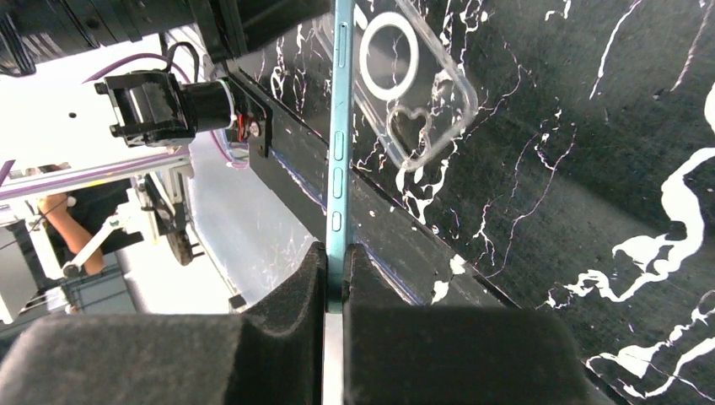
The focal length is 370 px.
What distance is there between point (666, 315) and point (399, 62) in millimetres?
208

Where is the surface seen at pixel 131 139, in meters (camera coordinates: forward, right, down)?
(0.403, -0.252, -0.074)

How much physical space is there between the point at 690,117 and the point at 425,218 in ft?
0.533

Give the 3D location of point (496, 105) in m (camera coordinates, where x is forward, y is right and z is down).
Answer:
(0.206, 0.078, -0.057)

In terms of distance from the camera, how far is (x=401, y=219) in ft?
0.995

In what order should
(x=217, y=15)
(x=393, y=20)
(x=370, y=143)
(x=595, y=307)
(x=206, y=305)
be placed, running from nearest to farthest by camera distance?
(x=595, y=307)
(x=217, y=15)
(x=393, y=20)
(x=370, y=143)
(x=206, y=305)

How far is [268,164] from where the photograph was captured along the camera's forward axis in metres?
0.472

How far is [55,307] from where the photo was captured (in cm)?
247.1

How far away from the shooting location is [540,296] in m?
0.219

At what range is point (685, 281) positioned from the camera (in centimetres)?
16.0

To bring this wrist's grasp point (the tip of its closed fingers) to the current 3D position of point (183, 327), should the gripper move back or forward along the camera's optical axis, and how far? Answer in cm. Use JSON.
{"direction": "back", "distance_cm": 11.7}

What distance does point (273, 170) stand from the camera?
46.5 centimetres

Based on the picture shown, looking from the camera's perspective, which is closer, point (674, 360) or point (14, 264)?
point (674, 360)

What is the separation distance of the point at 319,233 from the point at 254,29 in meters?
0.226

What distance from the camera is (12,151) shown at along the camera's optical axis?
35.5 centimetres

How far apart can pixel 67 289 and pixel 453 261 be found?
291.2 cm

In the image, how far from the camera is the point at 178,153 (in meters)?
0.777

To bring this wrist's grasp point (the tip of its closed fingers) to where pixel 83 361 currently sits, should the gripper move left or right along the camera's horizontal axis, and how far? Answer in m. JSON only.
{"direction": "left", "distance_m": 0.016}

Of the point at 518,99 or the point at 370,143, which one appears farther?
the point at 370,143

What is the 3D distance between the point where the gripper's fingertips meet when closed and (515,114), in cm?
12.6

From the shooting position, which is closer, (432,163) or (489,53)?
(489,53)

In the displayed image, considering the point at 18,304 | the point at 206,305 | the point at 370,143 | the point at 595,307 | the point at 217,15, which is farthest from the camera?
the point at 206,305

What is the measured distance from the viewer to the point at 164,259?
243.1 cm

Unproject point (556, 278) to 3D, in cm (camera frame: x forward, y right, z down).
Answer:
(20.7, 11.3, 4.1)

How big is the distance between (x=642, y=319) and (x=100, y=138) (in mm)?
480

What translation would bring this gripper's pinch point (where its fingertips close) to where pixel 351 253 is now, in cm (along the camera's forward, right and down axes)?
(-2.5, 0.5, -0.2)
